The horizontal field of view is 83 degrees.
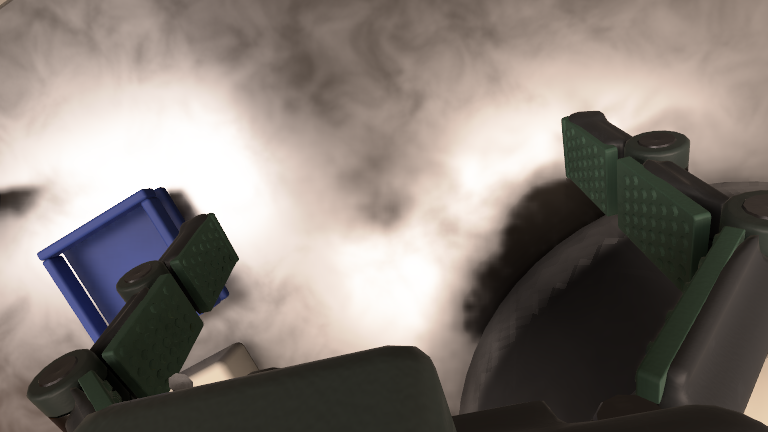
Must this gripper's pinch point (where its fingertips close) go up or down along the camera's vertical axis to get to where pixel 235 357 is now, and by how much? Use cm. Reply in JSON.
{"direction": "down", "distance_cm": 14.9}

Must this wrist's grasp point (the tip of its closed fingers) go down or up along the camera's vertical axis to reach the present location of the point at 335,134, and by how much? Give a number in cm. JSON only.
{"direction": "up", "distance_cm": 7.0}

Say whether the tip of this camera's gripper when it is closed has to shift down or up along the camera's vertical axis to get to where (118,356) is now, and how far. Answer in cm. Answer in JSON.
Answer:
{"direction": "down", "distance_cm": 4.6}

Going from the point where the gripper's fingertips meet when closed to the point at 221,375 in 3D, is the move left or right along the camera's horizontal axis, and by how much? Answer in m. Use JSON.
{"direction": "left", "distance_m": 0.153}

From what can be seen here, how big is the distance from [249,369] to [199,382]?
49mm

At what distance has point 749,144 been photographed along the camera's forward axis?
0.39m

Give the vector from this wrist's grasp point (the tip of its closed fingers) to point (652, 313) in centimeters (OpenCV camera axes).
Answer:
(15.1, 6.4, 7.3)

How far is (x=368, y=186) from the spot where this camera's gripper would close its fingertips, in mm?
253

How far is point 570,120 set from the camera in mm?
152

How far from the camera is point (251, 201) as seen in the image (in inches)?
17.10

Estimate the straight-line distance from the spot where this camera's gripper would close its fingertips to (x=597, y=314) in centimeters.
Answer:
19.2

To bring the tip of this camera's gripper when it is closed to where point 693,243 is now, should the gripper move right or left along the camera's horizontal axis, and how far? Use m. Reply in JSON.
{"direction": "right", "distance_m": 0.068}

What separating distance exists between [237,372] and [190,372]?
0.05 meters

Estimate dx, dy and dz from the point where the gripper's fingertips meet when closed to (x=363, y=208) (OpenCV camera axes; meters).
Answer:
(-0.021, 0.002, 0.255)

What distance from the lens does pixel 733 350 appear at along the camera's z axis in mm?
72

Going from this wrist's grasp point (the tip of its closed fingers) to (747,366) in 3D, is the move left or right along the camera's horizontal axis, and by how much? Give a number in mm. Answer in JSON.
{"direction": "right", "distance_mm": 59}

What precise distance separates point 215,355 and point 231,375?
1.68 inches

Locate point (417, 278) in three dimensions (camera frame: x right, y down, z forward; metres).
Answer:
(0.034, 0.063, 0.433)

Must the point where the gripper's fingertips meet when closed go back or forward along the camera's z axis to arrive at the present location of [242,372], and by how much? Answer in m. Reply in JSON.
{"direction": "forward", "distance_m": 0.252}

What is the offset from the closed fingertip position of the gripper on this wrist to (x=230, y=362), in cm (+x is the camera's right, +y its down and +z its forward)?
(-14.9, 15.0, 24.3)
